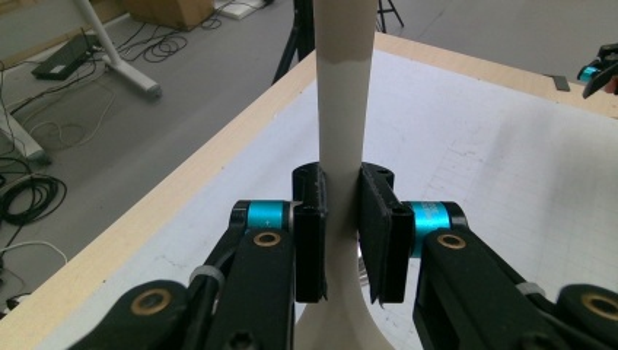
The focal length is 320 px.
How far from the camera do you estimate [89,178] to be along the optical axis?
51.15 inches

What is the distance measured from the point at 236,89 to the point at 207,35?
0.629 meters

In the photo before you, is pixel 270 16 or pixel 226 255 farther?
pixel 270 16

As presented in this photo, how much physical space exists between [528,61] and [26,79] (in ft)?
9.099

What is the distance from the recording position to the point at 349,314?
0.117 meters

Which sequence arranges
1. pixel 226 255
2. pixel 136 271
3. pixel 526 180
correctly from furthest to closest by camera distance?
pixel 526 180
pixel 136 271
pixel 226 255

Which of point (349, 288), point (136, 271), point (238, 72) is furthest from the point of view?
point (238, 72)

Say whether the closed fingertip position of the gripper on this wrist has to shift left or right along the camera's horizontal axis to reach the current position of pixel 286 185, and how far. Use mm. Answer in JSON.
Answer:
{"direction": "left", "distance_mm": 41}

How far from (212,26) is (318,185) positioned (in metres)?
2.285

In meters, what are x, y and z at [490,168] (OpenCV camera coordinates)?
(0.252, -0.009, 0.438)

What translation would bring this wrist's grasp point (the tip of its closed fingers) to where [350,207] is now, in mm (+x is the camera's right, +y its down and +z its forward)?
(4, 3, -9)

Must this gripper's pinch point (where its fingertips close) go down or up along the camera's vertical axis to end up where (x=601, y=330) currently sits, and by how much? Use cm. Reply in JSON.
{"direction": "down", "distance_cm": 1.7}

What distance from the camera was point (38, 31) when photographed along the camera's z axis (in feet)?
4.628

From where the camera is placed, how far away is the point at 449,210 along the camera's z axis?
81mm

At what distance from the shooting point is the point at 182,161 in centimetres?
134.0

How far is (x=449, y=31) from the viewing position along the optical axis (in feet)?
6.362

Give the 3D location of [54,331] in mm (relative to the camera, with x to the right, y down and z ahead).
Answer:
(-266, 164, 329)

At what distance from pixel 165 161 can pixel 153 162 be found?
0.163ft

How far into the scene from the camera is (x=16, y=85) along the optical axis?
5.671ft

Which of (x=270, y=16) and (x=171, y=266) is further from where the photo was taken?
(x=270, y=16)

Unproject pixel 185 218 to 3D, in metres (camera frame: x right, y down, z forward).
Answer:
(-0.160, 0.056, 0.410)

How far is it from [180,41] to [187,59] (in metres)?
0.223

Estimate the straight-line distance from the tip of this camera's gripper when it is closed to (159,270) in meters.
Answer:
0.328

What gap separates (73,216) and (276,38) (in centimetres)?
141.6

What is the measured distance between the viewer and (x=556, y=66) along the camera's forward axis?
167.1 cm

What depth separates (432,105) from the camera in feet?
1.725

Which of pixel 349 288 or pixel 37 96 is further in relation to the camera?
pixel 37 96
